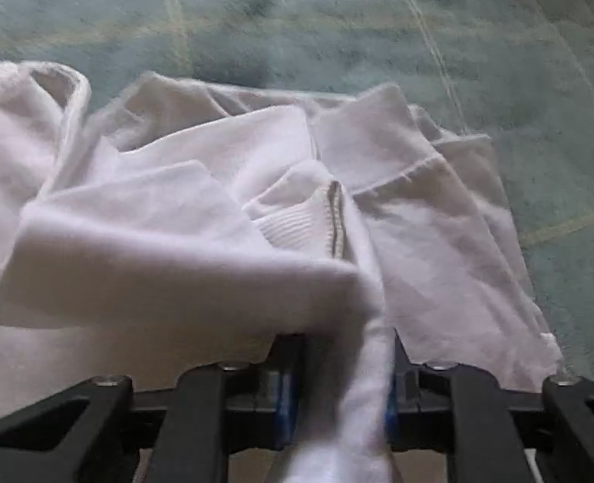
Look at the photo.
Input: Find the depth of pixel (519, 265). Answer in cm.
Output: 28.1 cm
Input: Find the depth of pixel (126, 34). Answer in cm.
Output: 26.7 cm
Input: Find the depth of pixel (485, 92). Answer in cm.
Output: 34.2 cm
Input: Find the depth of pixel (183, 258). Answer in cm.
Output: 11.7 cm
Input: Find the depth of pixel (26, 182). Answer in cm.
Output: 16.2 cm
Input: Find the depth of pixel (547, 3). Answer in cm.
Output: 42.7 cm
